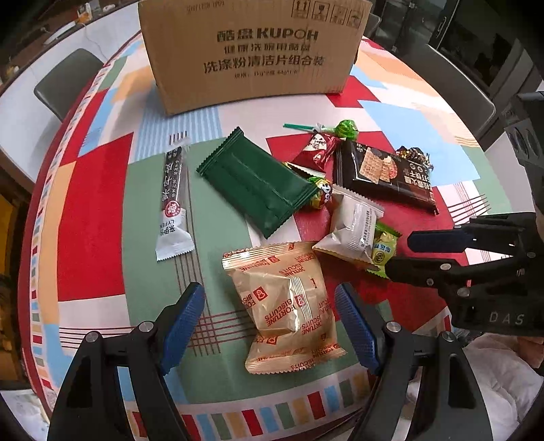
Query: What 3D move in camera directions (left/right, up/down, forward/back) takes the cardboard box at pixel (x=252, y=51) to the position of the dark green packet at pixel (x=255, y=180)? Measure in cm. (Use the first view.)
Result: right: 0.7 centimetres / down: 14.1 centimetres / forward: 0.6 centimetres
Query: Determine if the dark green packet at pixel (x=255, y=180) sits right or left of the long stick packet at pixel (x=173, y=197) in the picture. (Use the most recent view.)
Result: right
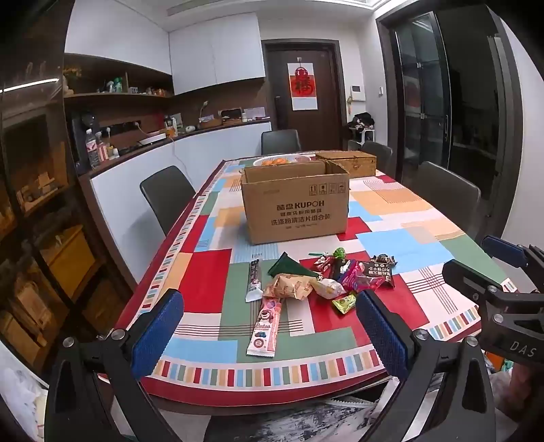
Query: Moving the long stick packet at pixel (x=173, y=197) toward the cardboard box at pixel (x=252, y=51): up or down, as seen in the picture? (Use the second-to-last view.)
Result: up
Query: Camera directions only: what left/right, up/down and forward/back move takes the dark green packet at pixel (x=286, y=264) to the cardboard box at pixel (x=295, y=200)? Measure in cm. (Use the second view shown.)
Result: right: 2.3 centimetres / up: 12.8 centimetres / forward: 4.0 centimetres
